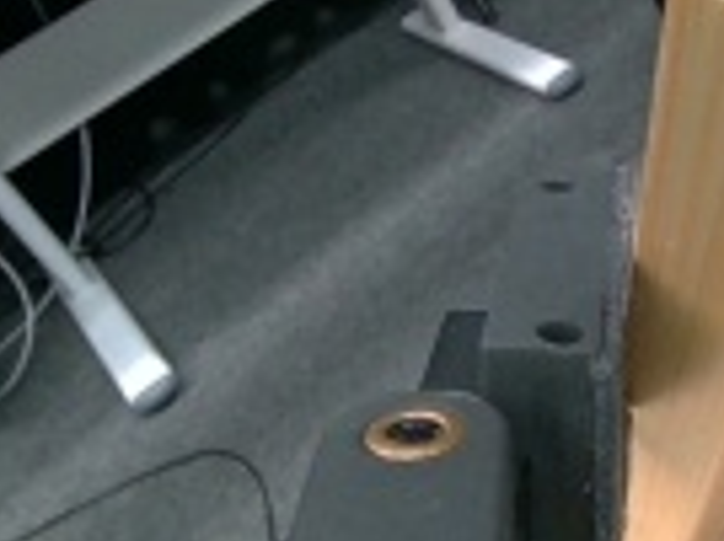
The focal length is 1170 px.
(1) In three-dimensional space, how far apart are the surface at <67, 468> and the surface at <388, 479>?
Solution: Just about 5.4ft.
(2) Taking the surface at <319, 329> as the reference, how far behind it is the surface at <608, 8> in depth?
Solution: It's 0.9ft farther away.
(3) Hey, which is nearer the camera, the surface at <67, 468> or the surface at <67, 222>?
Solution: Going with the surface at <67, 468>.
(4) camera to the surface at <388, 479> distance pls
Solution: Close to 0.2ft.
(5) how far apart the surface at <608, 8> and the surface at <147, 34>
Solution: Around 2.4ft, point to point.
(6) Tell me if the surface at <147, 34> is beyond 13ft from the camera.
Solution: no
